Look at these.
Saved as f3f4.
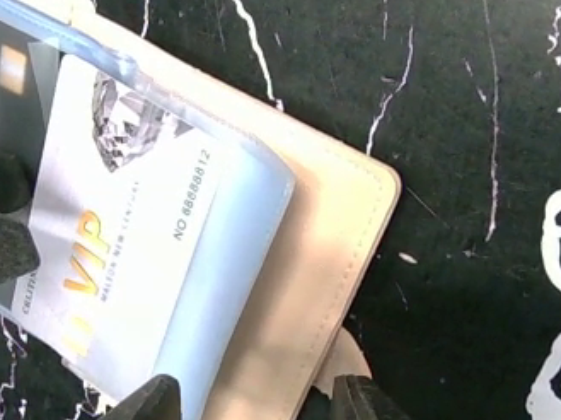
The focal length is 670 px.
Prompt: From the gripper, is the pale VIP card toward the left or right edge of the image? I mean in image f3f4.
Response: left

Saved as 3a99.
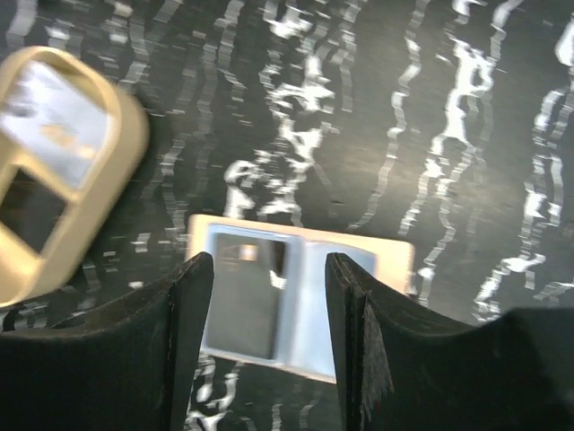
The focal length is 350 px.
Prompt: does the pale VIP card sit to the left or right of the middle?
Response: left

